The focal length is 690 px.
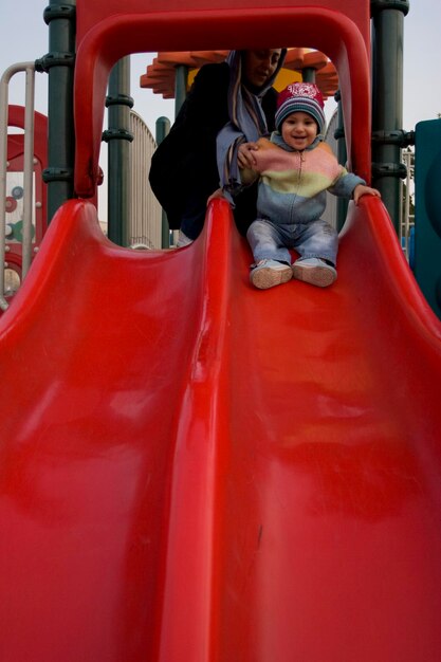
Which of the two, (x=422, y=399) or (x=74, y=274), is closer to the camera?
(x=422, y=399)

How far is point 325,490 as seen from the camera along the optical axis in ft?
4.61

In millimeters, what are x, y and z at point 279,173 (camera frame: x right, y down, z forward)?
(212, -562, 2488)

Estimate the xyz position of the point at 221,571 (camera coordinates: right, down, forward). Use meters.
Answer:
(0.00, 0.41, 1.18)

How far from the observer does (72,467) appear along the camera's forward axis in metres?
1.51

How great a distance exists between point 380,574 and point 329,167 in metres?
1.61

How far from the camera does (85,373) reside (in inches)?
73.4

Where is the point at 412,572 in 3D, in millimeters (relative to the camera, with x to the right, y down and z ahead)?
(349, 438, 1259)

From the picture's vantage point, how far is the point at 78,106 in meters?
2.65

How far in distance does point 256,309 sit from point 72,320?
55 centimetres

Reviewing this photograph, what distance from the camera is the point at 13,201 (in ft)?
23.4

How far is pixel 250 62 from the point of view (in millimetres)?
2928

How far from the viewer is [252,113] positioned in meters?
2.88

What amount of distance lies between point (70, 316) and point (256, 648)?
123 cm

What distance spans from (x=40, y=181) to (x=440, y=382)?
17.3 ft

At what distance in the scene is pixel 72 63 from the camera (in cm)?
290

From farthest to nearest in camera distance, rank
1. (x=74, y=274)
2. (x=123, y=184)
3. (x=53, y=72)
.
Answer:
(x=123, y=184), (x=53, y=72), (x=74, y=274)

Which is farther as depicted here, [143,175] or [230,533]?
[143,175]

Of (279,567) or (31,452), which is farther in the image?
(31,452)

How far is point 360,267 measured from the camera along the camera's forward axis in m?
2.24

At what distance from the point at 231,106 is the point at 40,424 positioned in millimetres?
1730

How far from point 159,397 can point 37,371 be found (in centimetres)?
37

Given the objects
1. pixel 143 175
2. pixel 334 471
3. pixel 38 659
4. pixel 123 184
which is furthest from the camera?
pixel 143 175
